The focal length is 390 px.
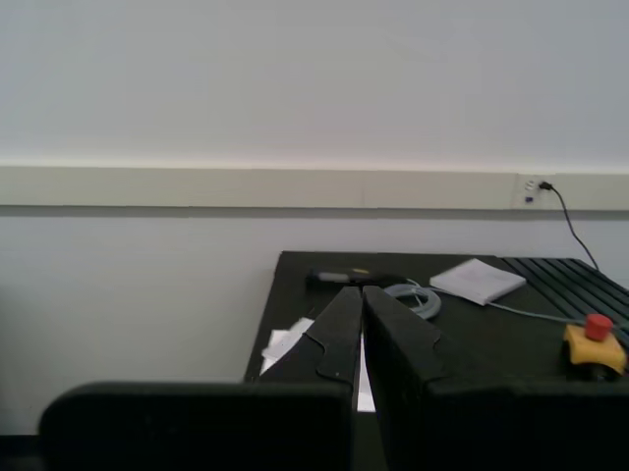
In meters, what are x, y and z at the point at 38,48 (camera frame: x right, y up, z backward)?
(-0.727, 0.479, -0.967)

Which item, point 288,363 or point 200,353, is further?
point 200,353

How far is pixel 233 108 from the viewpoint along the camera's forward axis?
102.8 cm

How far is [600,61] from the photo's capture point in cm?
103.6

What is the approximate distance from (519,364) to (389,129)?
678mm

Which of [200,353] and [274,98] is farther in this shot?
[200,353]

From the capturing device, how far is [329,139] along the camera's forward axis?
3.501ft

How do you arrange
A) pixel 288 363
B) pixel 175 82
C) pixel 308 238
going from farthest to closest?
pixel 308 238 → pixel 175 82 → pixel 288 363

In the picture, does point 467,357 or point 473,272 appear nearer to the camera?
point 467,357

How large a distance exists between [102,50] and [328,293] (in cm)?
84.5

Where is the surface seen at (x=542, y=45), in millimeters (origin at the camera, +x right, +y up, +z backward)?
(584, 512, -1016)

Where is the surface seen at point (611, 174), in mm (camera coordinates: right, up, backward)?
(857, 186, -1130)

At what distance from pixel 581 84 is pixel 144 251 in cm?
133.6

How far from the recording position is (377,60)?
3.306ft

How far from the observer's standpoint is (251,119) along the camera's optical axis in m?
1.039

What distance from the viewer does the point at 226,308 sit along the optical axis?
1.211 metres

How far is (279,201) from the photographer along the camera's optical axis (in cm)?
109.2

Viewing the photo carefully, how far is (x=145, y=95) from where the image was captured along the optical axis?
1009 mm

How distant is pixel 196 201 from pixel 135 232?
0.217 meters

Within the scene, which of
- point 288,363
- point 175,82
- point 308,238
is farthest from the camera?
point 308,238

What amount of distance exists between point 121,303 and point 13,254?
13.16 inches

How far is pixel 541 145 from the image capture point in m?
1.104

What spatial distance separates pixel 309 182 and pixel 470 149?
1.549ft
